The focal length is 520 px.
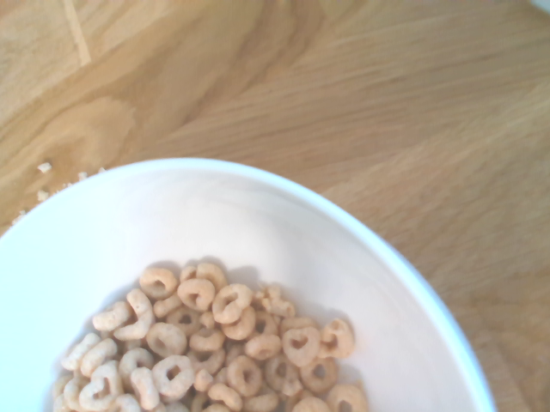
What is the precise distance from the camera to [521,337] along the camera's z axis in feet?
0.526

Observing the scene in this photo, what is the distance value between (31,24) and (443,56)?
18.4cm

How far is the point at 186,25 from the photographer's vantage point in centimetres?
21.8

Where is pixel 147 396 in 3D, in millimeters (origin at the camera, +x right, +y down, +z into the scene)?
(-40, 60, 162)

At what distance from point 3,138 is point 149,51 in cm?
8.0

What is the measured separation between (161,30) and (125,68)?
0.022 m

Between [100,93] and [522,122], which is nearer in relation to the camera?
[522,122]

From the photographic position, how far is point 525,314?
6.33 inches

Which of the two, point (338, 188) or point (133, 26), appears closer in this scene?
point (338, 188)

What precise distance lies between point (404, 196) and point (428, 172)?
0.011m

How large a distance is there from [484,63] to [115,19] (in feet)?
0.502

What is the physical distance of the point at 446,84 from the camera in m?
0.180

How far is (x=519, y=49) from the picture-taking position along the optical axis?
0.572ft

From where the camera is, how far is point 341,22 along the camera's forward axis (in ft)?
0.646

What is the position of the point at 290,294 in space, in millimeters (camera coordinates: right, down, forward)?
(4, 30, 168)

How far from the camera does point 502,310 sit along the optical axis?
16.3 centimetres

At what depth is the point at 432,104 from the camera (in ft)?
0.592

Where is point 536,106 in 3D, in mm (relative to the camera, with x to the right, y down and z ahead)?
(84, -31, 170)

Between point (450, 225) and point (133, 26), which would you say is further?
point (133, 26)

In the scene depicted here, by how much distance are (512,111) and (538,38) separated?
0.026 meters

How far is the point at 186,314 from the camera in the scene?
0.182 meters
